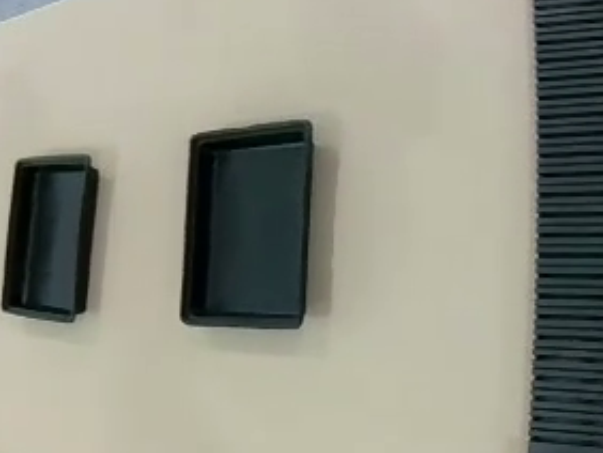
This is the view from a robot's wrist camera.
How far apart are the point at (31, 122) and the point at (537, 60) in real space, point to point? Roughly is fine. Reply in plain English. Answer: The actual distance between the point at (31, 122) and the point at (537, 60) is close to 639 mm.
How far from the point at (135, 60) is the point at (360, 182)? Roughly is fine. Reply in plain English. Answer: The direct distance between the point at (360, 182) and the point at (135, 60) works out to 331 mm.
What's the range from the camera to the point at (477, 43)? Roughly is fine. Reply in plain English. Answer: The range from the camera to the point at (477, 43) is 650 mm.
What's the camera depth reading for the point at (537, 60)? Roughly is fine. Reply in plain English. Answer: The depth of the point at (537, 60) is 597 mm.
